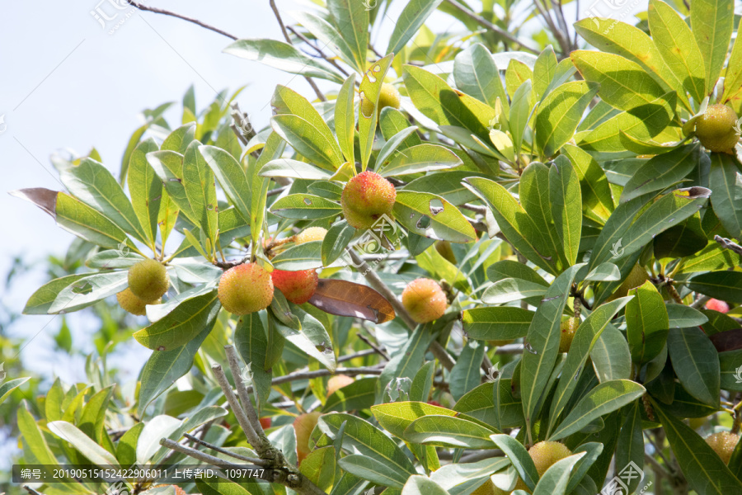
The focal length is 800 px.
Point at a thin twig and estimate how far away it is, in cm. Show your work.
Pixel: (399, 307)
Edges: (347, 249), (453, 367)
Size in the image = √((453 − 347)² + (367 − 249)²) = 159 px
Real size ≈ 6.0 cm
Distance = focal length × real size ÷ size in the image = 800 × 6.0 ÷ 159 = 30.2 cm
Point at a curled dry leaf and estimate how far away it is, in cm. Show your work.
Pixel: (351, 300)
Edges: (315, 290), (393, 312)
Size in the image = √((393 − 315)² + (312 − 290)²) = 81 px
Real size ≈ 2.8 cm
Distance = focal length × real size ÷ size in the image = 800 × 2.8 ÷ 81 = 27.7 cm
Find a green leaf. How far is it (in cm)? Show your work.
Pixel: (543, 343)
Edges: (528, 427), (566, 269)
Size in the image = √((566 − 528)² + (427 − 269)²) = 163 px
Real size ≈ 4.7 cm
Distance = focal length × real size ÷ size in the image = 800 × 4.7 ÷ 163 = 23.1 cm
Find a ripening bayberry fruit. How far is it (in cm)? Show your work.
Pixel: (367, 199)
Edges: (348, 223), (384, 178)
Size in the image = √((384 − 348)² + (223 − 178)²) = 58 px
Real size ≈ 1.8 cm
Distance = focal length × real size ÷ size in the image = 800 × 1.8 ÷ 58 = 24.8 cm
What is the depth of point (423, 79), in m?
0.28
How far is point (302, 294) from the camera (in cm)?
27.2
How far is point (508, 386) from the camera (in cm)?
24.8
